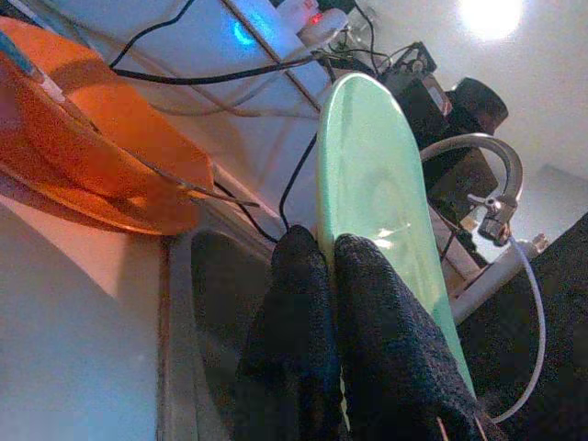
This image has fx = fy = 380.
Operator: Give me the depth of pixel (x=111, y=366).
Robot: I'd estimate 19.0 centimeters.
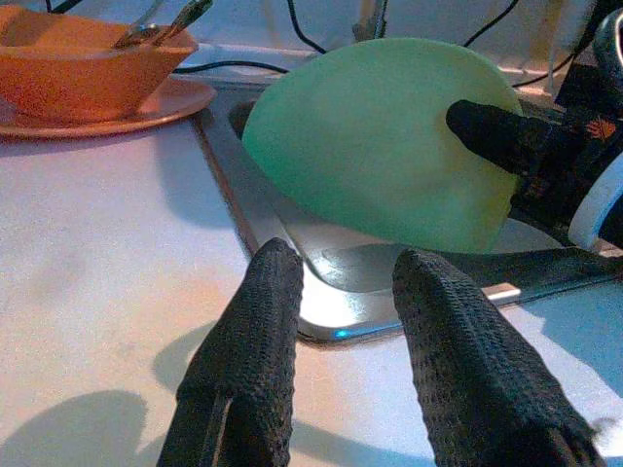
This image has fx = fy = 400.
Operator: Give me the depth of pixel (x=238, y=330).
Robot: I'd estimate 6.7 centimeters.
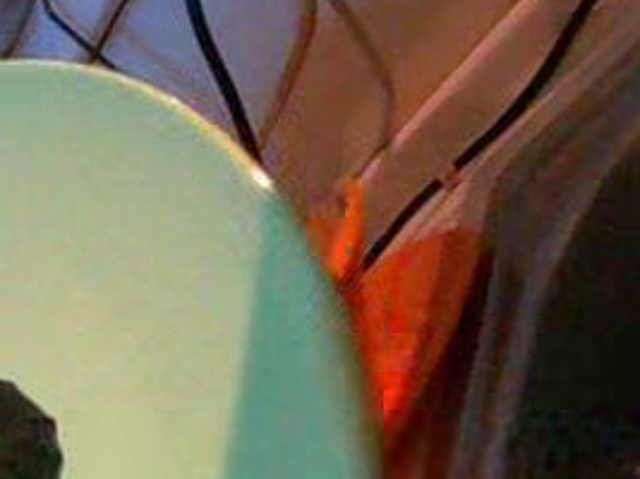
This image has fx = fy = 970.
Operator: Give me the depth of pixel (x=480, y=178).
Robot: I'd estimate 48.2 centimeters.
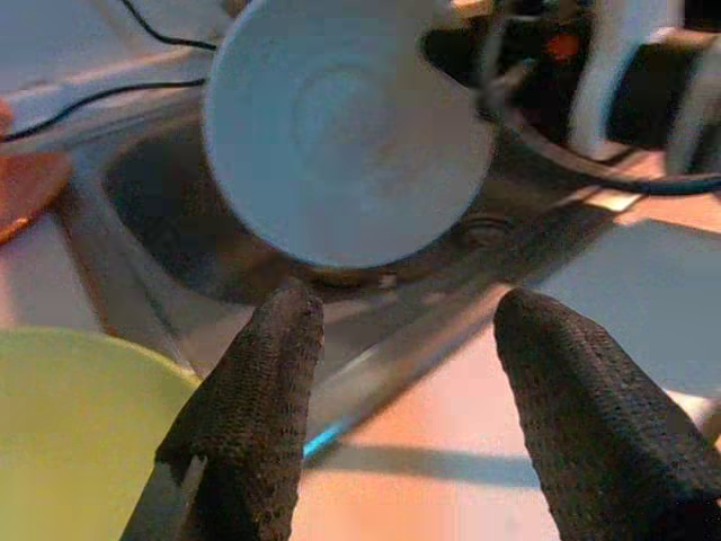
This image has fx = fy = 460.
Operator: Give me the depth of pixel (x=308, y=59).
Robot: I'd estimate 26.9 centimeters.
